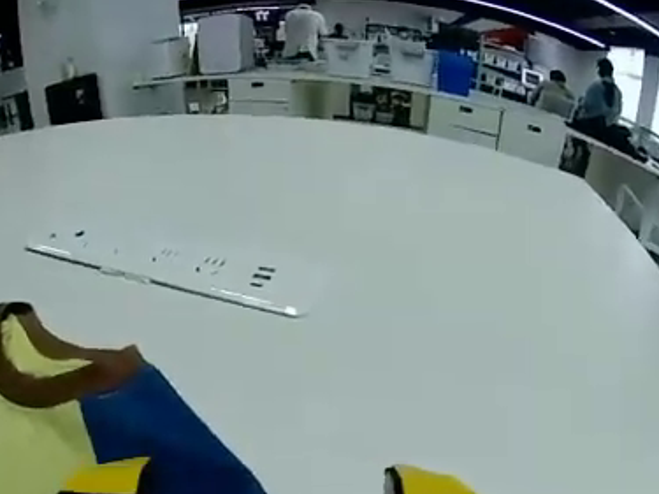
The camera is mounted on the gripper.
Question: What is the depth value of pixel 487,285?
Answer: 289 mm

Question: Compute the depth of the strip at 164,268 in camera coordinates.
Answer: 271 mm

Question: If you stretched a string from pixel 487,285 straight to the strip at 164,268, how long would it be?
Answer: 263 mm

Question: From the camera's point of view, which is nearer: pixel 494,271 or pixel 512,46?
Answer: Pixel 494,271

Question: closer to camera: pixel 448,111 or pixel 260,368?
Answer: Pixel 260,368

